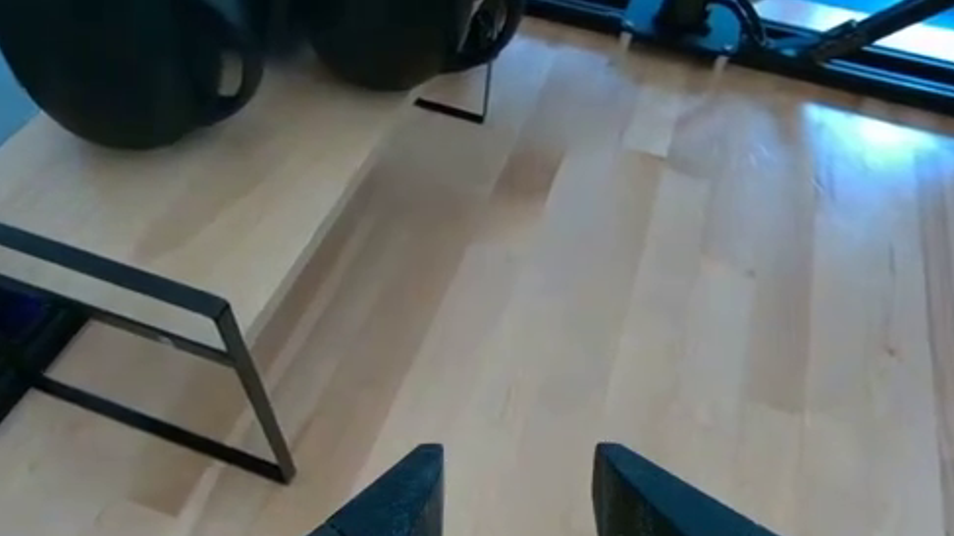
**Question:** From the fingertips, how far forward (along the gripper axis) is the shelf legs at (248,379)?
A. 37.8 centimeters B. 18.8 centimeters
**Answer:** B. 18.8 centimeters

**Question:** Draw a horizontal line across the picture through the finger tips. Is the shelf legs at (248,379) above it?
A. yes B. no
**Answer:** A. yes

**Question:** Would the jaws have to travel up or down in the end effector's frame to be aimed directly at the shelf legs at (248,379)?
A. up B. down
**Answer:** B. down

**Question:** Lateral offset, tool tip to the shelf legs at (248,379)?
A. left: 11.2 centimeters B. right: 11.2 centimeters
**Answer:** A. left: 11.2 centimeters

